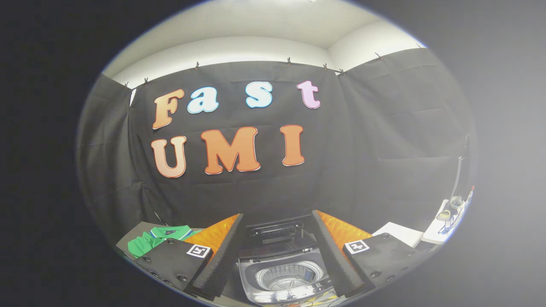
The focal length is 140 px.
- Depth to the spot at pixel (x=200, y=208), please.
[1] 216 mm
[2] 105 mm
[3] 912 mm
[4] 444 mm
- 3
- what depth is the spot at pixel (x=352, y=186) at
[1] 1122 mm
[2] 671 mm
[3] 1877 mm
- 1
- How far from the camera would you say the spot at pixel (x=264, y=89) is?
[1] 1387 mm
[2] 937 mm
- 2
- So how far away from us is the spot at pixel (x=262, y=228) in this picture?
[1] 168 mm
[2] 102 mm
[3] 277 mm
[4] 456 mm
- 4
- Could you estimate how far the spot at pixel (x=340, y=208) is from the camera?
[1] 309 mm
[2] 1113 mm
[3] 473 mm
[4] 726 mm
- 2
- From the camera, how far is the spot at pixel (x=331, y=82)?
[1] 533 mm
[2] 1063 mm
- 2
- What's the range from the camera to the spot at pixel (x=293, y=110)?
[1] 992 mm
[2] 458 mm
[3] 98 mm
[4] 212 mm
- 1
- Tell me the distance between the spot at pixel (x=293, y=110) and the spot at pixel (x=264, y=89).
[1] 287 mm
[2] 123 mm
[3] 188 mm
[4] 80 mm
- 1
